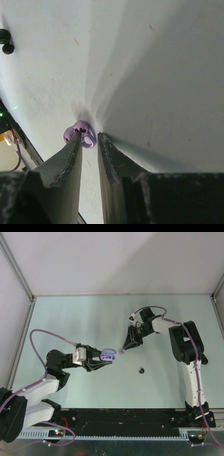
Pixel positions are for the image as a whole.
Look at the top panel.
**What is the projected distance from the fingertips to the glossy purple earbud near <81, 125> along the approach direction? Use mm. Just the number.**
10

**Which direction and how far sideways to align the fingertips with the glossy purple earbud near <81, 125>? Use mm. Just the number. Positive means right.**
-7

